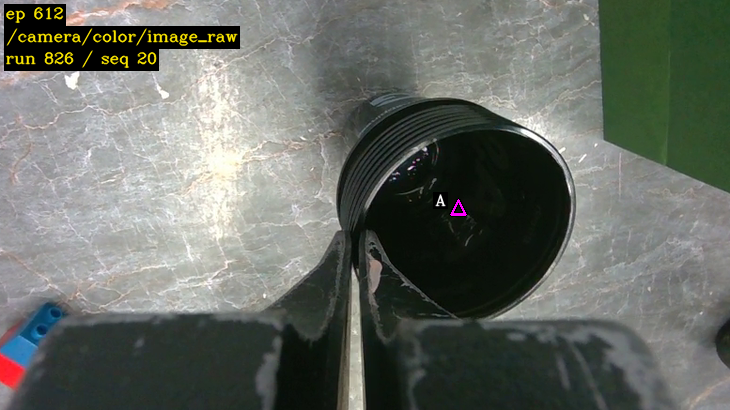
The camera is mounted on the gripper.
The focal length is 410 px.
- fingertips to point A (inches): 3.1
